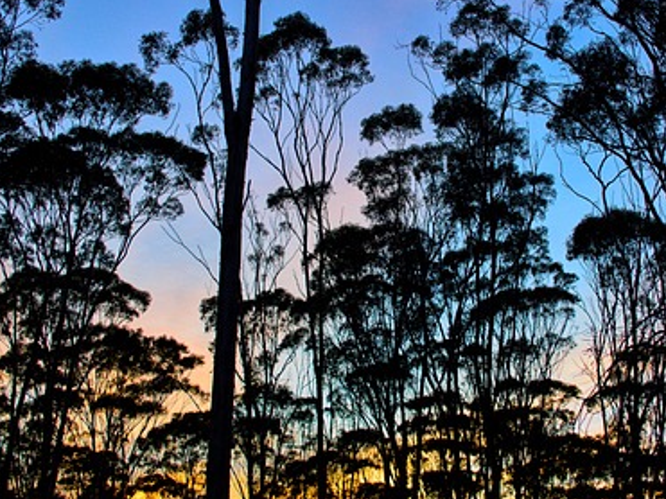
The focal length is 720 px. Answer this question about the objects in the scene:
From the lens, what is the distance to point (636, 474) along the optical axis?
48.5ft

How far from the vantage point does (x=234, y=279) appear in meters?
8.45

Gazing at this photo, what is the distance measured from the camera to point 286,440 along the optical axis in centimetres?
2282

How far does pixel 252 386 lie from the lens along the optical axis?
22248 mm

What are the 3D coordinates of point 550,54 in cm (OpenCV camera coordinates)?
(407, -365, 1309)

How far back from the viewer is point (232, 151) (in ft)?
28.1

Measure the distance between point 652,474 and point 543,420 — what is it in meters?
3.32

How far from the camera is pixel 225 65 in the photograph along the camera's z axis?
352 inches

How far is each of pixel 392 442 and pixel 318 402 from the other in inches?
136

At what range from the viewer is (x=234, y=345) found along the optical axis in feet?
26.8

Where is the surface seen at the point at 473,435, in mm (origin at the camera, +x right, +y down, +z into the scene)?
(3898, 5154, 19714)

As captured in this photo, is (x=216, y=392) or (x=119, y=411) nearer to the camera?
(x=216, y=392)

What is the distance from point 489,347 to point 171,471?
10.6 meters

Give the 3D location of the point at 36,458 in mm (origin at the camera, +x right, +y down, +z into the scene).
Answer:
(-8743, 6216, 22392)

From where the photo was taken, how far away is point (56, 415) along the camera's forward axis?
71.9 feet

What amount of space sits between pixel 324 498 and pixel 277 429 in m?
5.13

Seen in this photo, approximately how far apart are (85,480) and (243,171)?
17095mm

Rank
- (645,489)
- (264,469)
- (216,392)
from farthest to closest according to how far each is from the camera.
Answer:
(264,469), (645,489), (216,392)

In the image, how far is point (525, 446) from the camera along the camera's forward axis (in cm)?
1964

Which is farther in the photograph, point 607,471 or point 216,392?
point 607,471

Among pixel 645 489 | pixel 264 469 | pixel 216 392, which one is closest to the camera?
pixel 216 392

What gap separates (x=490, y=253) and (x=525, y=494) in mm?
7102

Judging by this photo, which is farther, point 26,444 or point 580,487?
point 26,444
